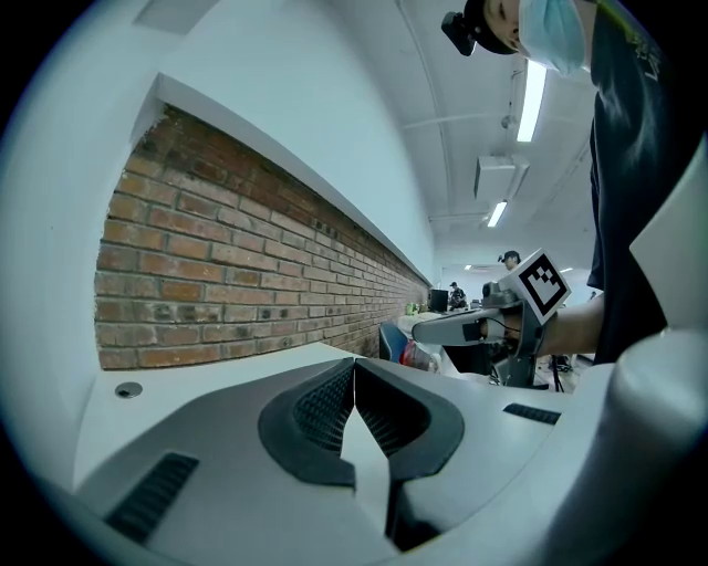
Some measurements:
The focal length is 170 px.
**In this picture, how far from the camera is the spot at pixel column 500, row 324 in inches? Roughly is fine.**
roughly 6 inches

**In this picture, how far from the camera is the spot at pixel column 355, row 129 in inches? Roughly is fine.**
roughly 30 inches

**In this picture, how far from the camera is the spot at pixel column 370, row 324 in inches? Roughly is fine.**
roughly 52 inches

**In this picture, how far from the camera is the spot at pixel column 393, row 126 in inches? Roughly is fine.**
roughly 54 inches

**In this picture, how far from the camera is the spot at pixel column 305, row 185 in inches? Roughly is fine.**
roughly 27 inches

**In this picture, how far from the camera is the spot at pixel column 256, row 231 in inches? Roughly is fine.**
roughly 20 inches

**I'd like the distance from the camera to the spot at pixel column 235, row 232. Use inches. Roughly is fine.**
roughly 18 inches

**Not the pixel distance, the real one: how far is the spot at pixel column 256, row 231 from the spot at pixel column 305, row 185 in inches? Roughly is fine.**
roughly 13 inches

